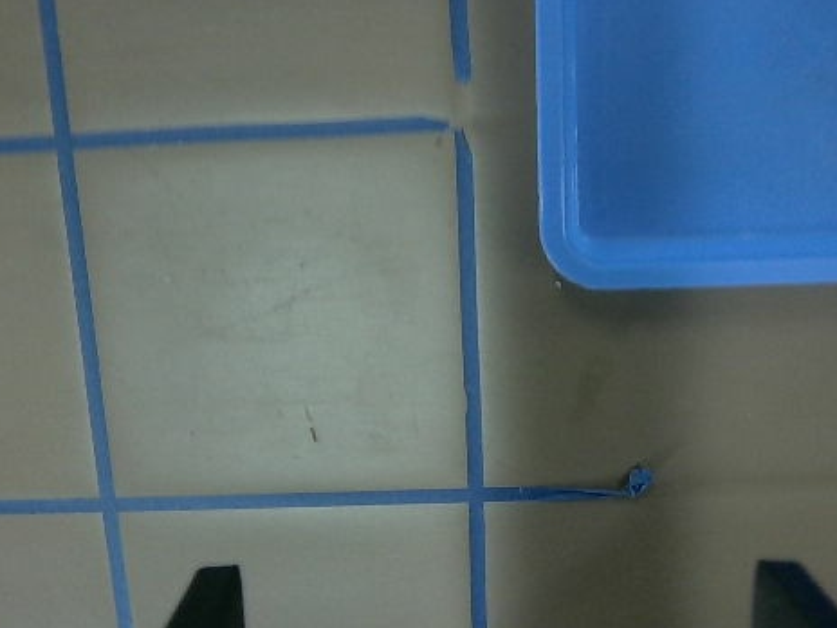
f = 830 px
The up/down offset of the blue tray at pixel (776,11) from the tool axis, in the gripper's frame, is 17.0 centimetres up.
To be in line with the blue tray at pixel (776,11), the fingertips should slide 17.7 centimetres right.
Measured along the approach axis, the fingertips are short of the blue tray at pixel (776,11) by 32.4 centimetres.
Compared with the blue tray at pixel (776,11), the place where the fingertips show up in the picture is lower.
